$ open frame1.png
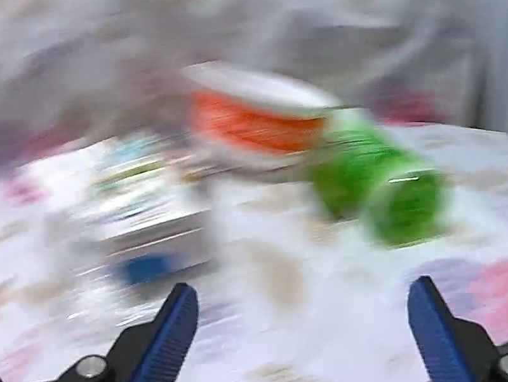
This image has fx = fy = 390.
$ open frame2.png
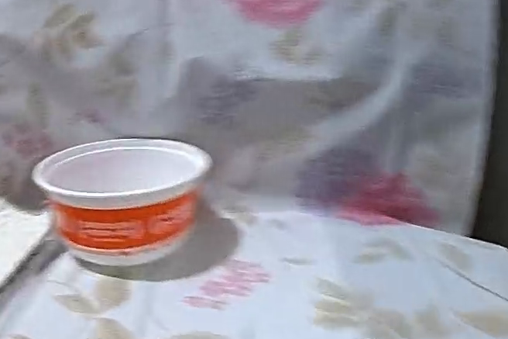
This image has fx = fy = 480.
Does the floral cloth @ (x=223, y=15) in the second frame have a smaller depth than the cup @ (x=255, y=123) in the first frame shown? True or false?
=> False
